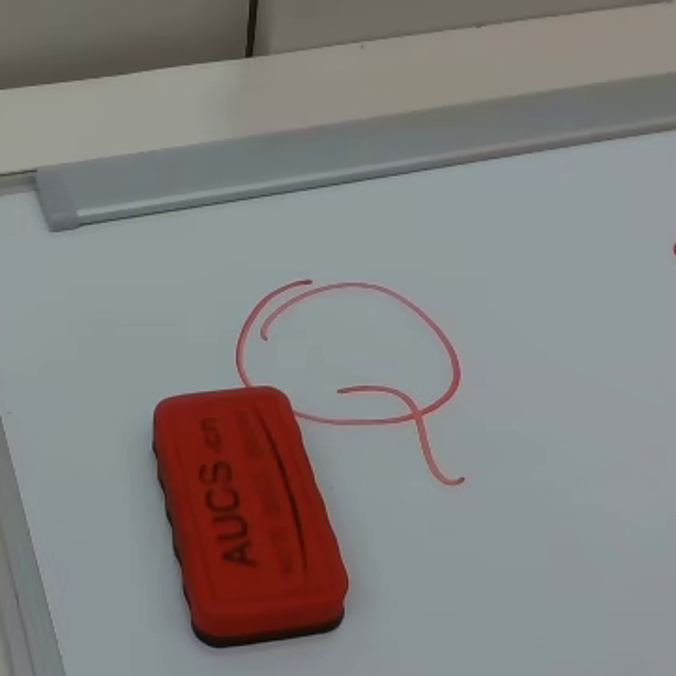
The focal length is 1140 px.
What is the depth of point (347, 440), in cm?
48.5
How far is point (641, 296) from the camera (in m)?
0.546
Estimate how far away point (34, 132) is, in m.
0.619
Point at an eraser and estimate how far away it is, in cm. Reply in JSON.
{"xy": [248, 517], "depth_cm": 43.2}
